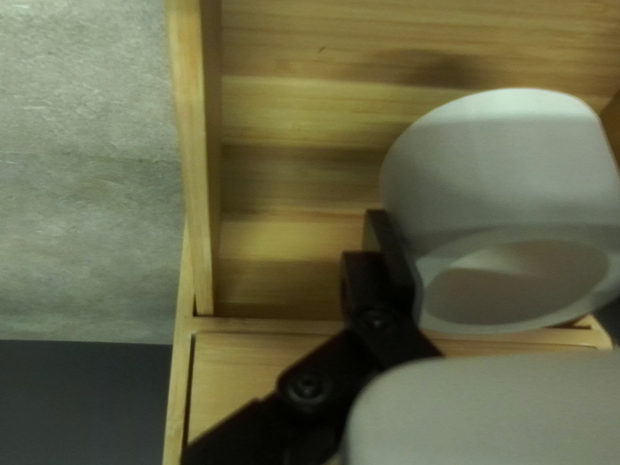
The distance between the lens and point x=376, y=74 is 19 cm.
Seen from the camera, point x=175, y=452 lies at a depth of 18 cm.
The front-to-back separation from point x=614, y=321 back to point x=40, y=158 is 9 cm.
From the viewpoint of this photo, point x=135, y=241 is 32 cm away.
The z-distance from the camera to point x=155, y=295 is 40 cm.
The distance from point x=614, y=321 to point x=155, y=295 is 32 cm.
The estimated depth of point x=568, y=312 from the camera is 16 cm.
